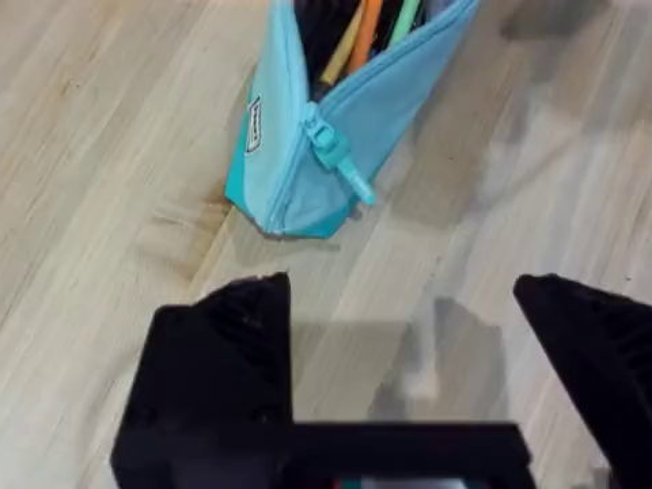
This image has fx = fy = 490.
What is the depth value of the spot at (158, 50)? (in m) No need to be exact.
0.35 m
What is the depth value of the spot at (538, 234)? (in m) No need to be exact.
0.34 m
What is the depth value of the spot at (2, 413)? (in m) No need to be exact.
0.29 m
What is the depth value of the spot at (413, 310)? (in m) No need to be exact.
0.32 m
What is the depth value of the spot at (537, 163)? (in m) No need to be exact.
0.36 m
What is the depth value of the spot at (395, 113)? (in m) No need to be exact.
0.30 m
